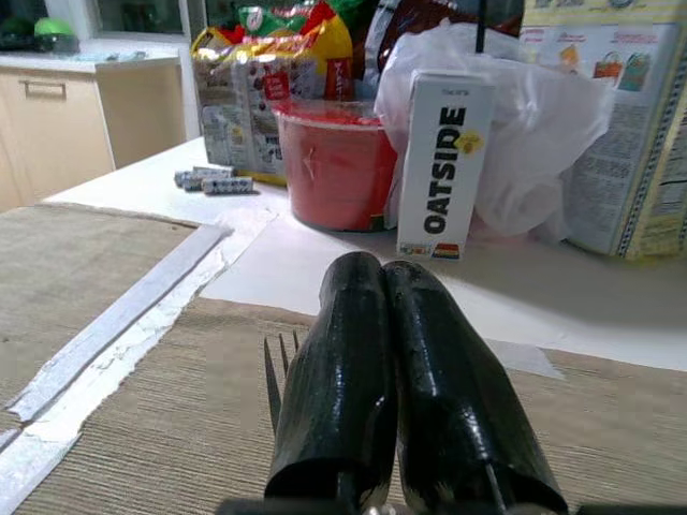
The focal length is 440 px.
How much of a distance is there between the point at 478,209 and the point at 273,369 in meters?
0.170

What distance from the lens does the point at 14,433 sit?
15.7 centimetres

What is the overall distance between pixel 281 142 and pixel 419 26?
0.162m

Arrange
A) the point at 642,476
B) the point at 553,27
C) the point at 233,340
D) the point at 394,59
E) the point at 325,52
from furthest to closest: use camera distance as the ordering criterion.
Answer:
the point at 325,52 > the point at 553,27 > the point at 394,59 > the point at 233,340 > the point at 642,476

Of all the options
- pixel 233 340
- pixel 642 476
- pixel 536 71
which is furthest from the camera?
pixel 536 71

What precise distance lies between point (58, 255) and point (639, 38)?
0.378 meters

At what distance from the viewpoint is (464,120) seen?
0.248 meters

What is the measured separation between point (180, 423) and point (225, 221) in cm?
20.3

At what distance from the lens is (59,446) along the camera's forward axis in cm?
15.3

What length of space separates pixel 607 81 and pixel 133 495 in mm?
305

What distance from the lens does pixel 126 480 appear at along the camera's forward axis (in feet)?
0.467

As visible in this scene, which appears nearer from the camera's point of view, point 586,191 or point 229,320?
point 229,320

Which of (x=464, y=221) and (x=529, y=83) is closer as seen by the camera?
(x=529, y=83)

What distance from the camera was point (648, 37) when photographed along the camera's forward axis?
0.808 feet

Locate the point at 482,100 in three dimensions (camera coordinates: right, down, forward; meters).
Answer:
(0.076, -0.084, 0.242)

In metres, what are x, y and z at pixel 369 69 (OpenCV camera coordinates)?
(0.022, -0.168, 0.400)

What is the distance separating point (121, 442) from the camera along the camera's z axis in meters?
0.155

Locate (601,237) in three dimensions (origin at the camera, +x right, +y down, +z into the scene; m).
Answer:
(0.175, -0.008, 0.296)

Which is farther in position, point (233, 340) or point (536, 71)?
point (536, 71)

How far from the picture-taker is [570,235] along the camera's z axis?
0.313m

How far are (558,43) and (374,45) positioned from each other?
15.5 centimetres

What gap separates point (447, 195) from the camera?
0.271 meters

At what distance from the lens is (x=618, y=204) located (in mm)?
282
